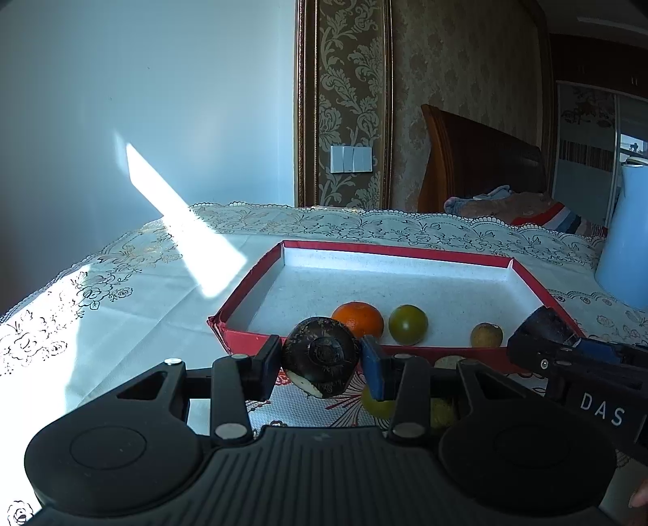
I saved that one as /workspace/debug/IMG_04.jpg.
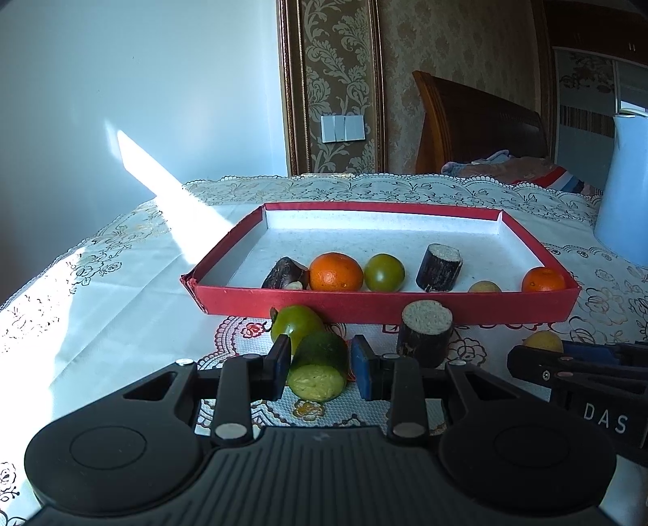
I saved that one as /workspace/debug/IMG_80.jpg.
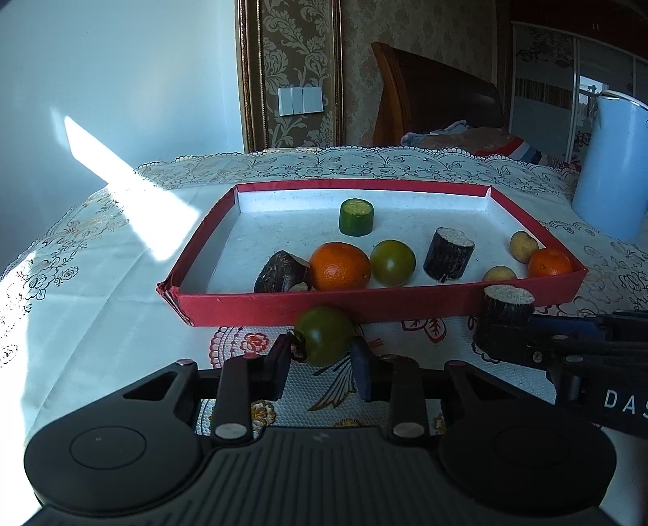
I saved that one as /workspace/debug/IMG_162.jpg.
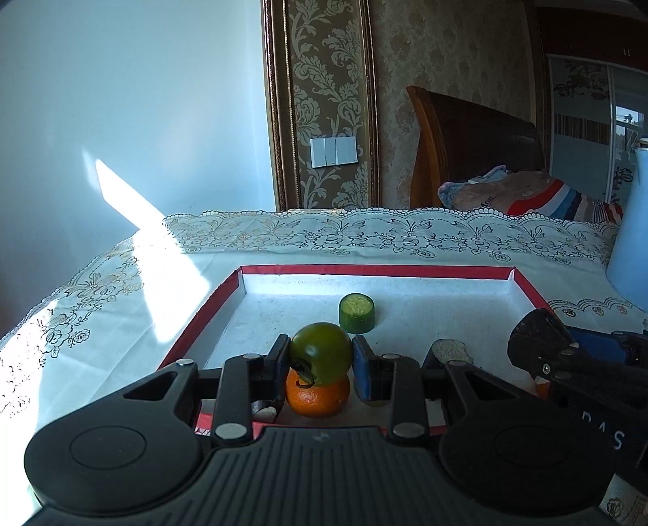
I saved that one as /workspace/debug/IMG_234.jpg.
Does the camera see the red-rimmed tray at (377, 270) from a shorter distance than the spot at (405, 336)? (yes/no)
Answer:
No
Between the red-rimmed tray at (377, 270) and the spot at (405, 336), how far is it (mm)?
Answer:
80 mm
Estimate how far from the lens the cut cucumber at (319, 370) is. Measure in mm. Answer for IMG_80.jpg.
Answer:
151 mm
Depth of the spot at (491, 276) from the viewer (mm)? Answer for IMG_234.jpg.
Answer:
298 mm
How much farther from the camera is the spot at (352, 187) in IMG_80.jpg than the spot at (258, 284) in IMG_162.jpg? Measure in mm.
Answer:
372 mm
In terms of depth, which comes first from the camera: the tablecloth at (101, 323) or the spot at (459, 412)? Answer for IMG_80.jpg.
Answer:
The spot at (459, 412)
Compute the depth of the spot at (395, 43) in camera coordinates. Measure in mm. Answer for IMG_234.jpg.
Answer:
928 mm
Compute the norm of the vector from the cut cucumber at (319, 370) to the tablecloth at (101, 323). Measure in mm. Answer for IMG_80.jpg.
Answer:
215 mm
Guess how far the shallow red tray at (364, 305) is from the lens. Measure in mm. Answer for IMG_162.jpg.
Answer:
178 mm
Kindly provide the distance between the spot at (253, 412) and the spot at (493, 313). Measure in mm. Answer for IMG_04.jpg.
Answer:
260 mm
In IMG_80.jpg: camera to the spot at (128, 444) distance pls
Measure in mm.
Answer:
48 mm
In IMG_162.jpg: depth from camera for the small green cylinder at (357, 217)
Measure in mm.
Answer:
272 mm
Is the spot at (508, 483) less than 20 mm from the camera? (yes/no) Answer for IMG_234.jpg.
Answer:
No
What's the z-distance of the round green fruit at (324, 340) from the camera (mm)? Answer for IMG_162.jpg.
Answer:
149 mm
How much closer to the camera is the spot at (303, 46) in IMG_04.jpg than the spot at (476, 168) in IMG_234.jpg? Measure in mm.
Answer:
537 mm
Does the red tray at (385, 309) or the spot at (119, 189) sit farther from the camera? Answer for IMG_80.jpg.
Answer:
The spot at (119, 189)
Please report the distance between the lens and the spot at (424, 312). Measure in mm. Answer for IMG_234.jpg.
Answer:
287 mm
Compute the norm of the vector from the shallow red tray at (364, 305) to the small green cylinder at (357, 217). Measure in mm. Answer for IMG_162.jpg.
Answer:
117 mm
